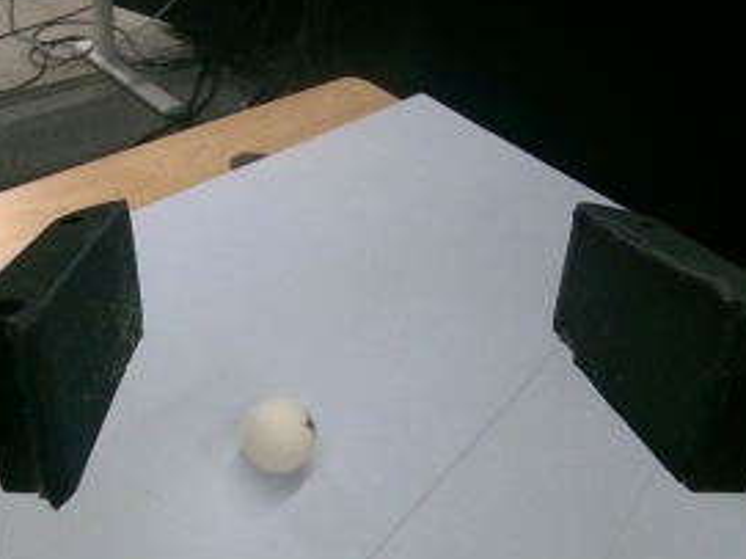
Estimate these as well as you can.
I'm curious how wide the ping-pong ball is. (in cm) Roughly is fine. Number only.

4

